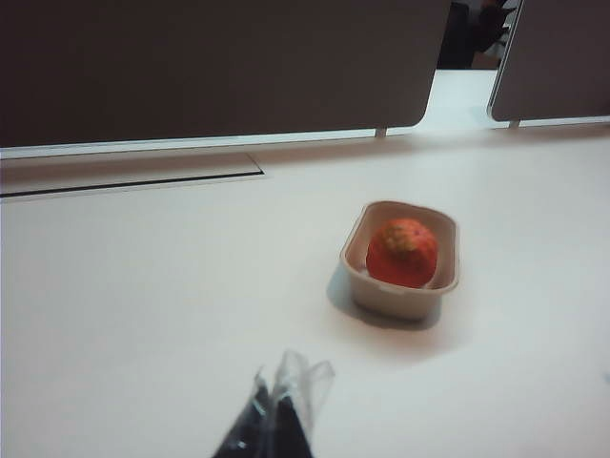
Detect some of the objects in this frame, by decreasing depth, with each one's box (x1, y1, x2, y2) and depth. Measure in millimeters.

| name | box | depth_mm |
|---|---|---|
| dark desk divider panel | [488, 0, 610, 121] | 1025 |
| dark desk divider panel | [0, 0, 450, 147] | 631 |
| red round fruit | [366, 219, 437, 287] | 420 |
| beige plastic container | [340, 201, 458, 320] | 398 |

